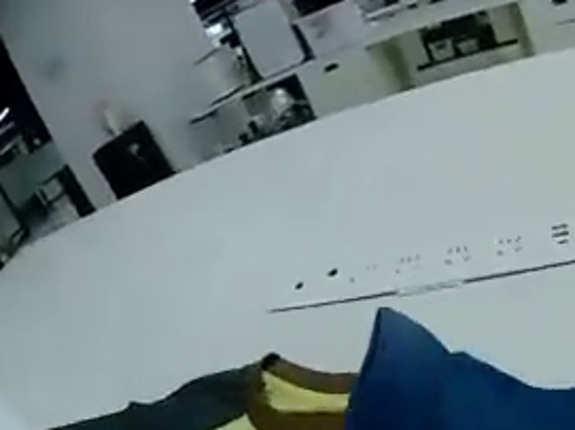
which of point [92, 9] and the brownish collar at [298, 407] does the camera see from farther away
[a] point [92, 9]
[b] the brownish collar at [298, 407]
a
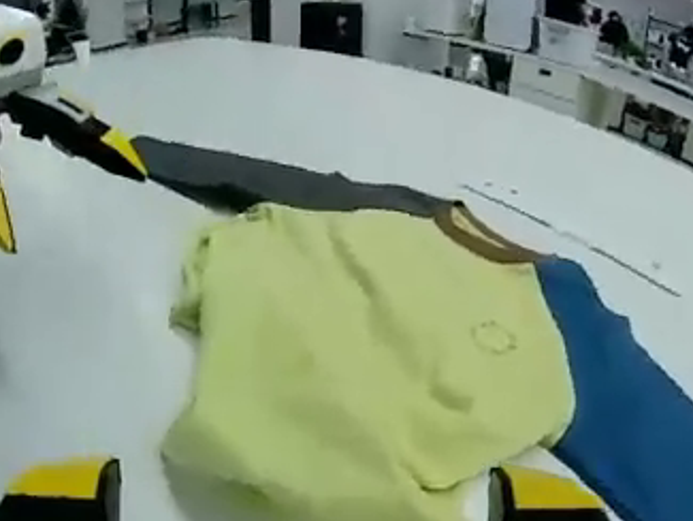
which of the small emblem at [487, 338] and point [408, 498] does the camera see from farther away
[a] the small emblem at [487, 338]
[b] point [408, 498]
a
